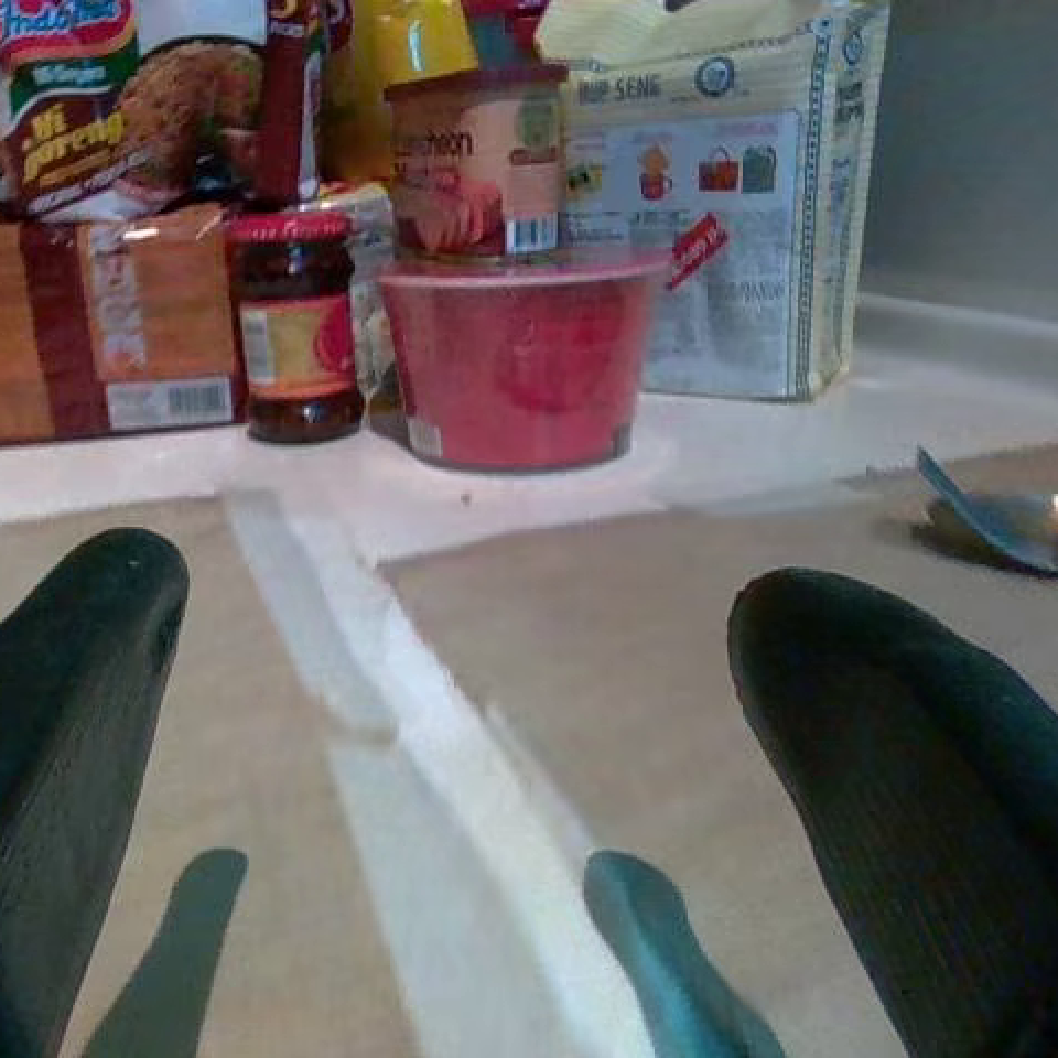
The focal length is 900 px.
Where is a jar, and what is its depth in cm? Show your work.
Pixel: (294, 265)
Edges: (288, 214), (305, 442)
Span in the image = √((305 − 288)² + (442 − 214)²) = 229 px
True span ≈ 10.6 cm
Distance from the camera = focal length × true span / span in the image = 900 × 10.6 / 229 = 41.7 cm
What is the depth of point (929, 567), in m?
0.270
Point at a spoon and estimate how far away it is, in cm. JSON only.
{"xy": [1043, 530], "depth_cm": 26.7}
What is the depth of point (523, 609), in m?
0.263
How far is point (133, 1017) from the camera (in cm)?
14.0
